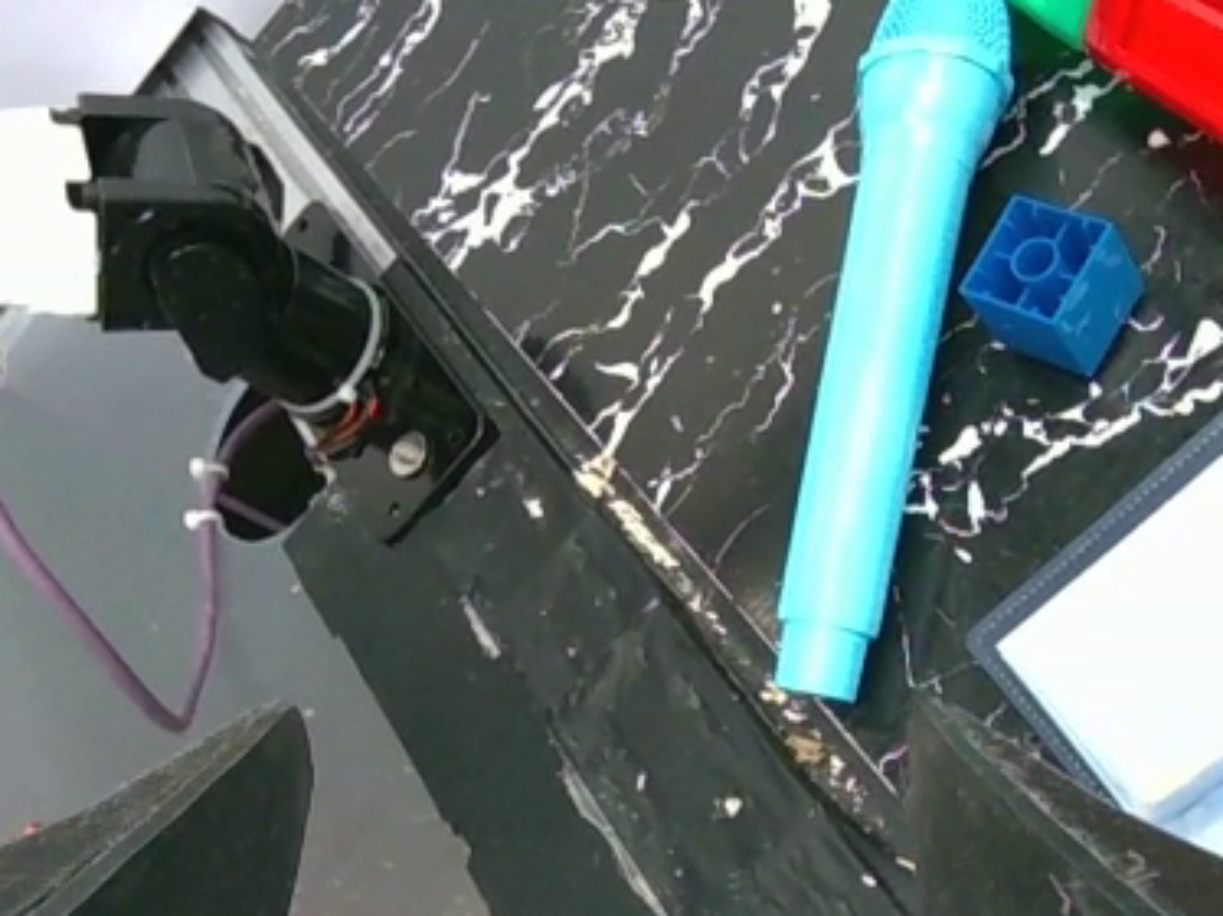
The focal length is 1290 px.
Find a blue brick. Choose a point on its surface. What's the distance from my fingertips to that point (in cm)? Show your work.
Where the fingertips would meet: at (603, 737), depth ≈ 14.9 cm
Blue brick: at (1054, 282), depth ≈ 35.7 cm
Forward = object depth − fingertip depth = 35.7 − 14.9 = 20.8 cm
Right of the fingertips ≈ 12.4 cm
Down from the fingertips ≈ -9.9 cm
Total distance = √(forward² + right² + down²) = √(20.8² + 12.4² + (-9.9)²) = 26.2 cm
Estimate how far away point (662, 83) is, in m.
0.524
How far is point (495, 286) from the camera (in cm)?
54.6
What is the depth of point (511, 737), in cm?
47.2
